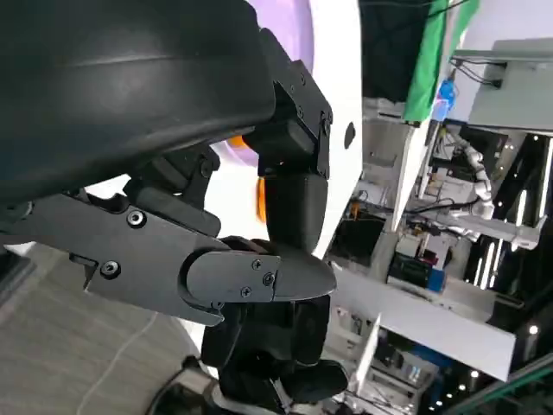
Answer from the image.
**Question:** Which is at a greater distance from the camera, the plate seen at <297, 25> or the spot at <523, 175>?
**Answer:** The spot at <523, 175> is further away.

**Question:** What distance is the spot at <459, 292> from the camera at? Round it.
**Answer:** It's about 452 centimeters away.

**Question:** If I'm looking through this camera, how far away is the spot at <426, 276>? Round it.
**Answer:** Maybe 457 centimeters.

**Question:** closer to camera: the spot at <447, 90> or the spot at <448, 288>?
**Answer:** Closer: the spot at <447, 90>

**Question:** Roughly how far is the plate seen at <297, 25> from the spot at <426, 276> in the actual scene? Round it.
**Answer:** About 474 centimeters apart.

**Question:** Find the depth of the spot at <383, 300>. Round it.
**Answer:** Looks like 338 centimeters.

